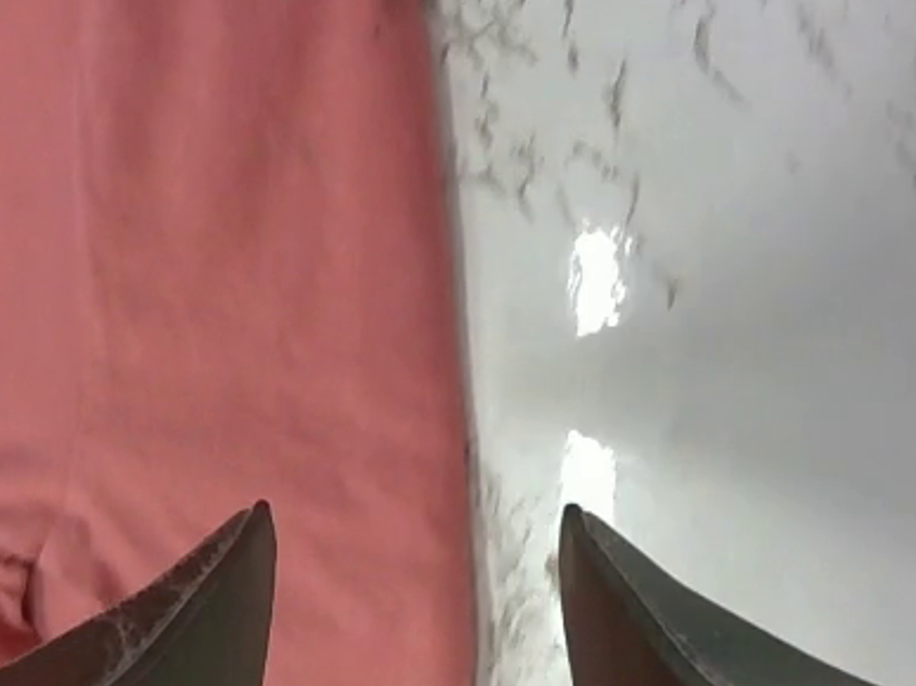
how much distance between gripper fingers and the cloth @ (x=81, y=105)
Answer in cm. A rough figure will do. Just the number. -> 14
